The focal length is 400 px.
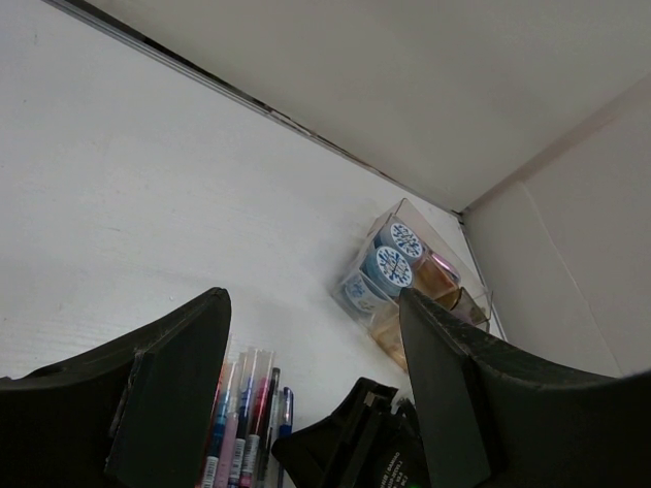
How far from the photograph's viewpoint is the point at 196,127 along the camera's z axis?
20.37 inches

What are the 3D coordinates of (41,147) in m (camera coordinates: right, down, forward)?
(-0.256, -0.087, 0.364)

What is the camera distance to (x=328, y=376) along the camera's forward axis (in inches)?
17.44

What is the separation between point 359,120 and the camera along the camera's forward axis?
0.725 meters

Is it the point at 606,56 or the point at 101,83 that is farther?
the point at 606,56

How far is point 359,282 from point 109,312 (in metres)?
0.277

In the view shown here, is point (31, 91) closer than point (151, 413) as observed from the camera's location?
No

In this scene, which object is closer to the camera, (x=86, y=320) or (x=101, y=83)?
(x=86, y=320)

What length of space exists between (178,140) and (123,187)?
0.367ft

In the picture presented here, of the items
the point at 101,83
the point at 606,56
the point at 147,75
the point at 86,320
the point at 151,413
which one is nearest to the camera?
the point at 151,413

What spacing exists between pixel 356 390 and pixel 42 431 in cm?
27.1

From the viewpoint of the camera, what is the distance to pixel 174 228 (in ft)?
1.352

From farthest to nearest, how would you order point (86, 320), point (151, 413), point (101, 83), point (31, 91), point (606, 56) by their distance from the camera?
point (606, 56) > point (101, 83) > point (31, 91) > point (86, 320) > point (151, 413)

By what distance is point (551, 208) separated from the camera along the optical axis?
2.736ft

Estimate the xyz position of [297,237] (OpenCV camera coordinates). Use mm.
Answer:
(-37, -8, 534)

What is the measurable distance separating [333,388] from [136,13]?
1.743 ft

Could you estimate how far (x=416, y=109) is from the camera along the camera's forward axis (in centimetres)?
72.3

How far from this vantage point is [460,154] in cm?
83.2

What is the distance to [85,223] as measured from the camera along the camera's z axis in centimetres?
35.2

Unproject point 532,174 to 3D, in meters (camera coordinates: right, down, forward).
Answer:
(0.458, -0.153, 0.885)

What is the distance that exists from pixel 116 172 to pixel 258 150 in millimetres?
220

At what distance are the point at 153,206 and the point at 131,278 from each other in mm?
88

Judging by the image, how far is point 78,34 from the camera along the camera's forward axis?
469 millimetres
